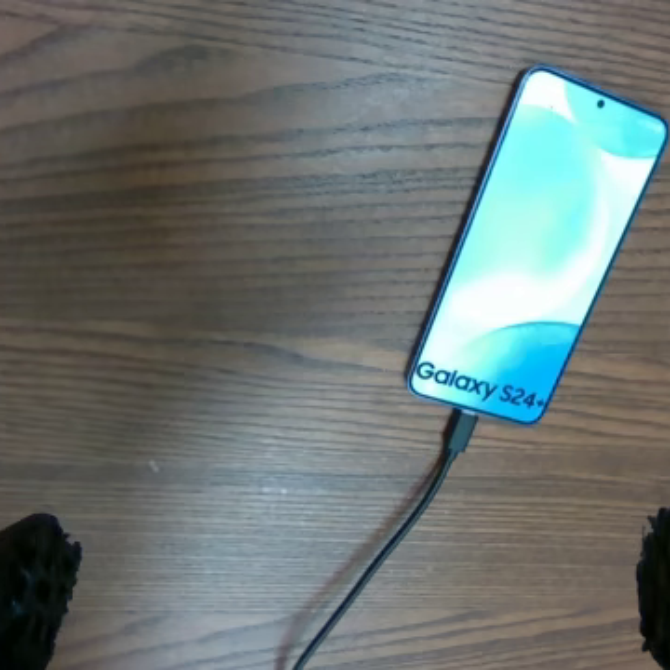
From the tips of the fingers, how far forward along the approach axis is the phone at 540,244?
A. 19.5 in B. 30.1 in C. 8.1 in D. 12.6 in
C. 8.1 in
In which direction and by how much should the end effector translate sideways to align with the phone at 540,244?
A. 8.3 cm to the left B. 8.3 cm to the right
B. 8.3 cm to the right
